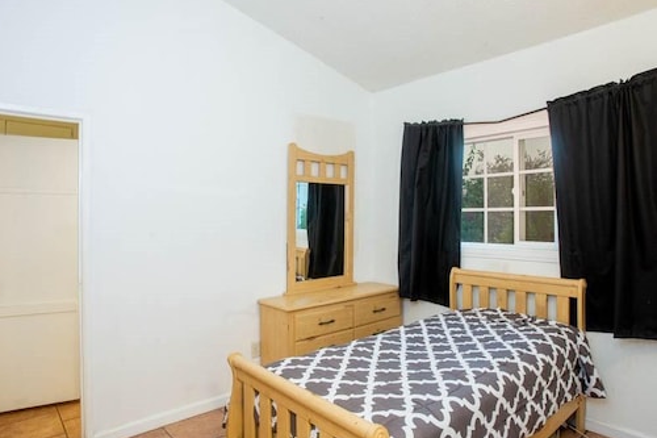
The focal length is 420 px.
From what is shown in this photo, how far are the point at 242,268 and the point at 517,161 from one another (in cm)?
212

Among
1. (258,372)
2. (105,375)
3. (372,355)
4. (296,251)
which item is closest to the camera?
(258,372)

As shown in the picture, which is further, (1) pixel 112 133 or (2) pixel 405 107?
(2) pixel 405 107

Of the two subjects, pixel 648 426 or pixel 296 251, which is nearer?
pixel 648 426

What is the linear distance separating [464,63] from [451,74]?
0.16 metres

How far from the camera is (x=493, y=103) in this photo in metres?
2.99

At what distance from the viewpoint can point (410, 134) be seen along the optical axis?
11.2 ft

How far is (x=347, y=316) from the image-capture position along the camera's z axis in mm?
3205

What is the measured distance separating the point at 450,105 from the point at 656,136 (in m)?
1.45

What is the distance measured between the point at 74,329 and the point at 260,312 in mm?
1347

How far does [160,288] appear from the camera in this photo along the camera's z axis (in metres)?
2.75

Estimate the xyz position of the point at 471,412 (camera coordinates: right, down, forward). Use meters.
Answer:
(0.55, 0.74, 1.59)

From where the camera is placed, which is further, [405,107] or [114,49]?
[405,107]

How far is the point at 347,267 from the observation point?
372 cm

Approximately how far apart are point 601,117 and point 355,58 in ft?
6.08

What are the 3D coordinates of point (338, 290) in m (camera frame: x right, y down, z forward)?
(0.09, 0.59, 3.53)

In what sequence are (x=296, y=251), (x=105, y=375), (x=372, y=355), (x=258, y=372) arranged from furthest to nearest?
(x=296, y=251), (x=105, y=375), (x=372, y=355), (x=258, y=372)

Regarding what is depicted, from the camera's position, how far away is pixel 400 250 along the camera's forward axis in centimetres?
348

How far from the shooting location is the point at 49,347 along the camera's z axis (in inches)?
123

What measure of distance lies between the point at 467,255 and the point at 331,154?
1.40m

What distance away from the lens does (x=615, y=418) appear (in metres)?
2.39

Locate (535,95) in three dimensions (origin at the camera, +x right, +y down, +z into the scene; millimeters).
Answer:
(1397, -832, 2739)

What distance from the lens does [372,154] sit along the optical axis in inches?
154
